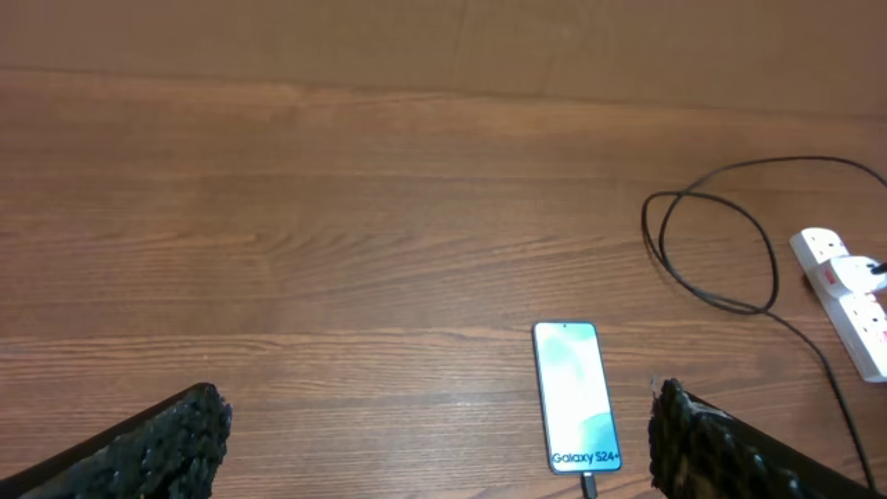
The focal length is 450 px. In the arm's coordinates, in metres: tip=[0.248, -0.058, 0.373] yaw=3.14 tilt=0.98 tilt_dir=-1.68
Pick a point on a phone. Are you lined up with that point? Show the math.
Phone: pixel (577, 410)
Where the gripper would land if it went straight down: (375, 482)
Offset right in the image ≈ 0.209 m
Offset up in the image ≈ 0.071 m
Image right, in the arm's axes = (cos(yaw), sin(yaw)) = (cos(3.14), sin(3.14)) = (-1.000, 0.002)
Image up, in the arm's axes = (-sin(yaw), cos(yaw)) = (-0.002, -1.000)
Move = offset right × image right + offset up × image up = 0.209 × (-1.000, 0.002) + 0.071 × (-0.002, -1.000) = (-0.209, -0.071) m
New position = tip + move = (0.248, -0.058) + (-0.209, -0.071) = (0.039, -0.129) m
Length of the move = √((-0.209)² + (-0.071)²) = 0.221 m
Lined up (within 0.02 m)? 0.221 ≥ 0.02, so no
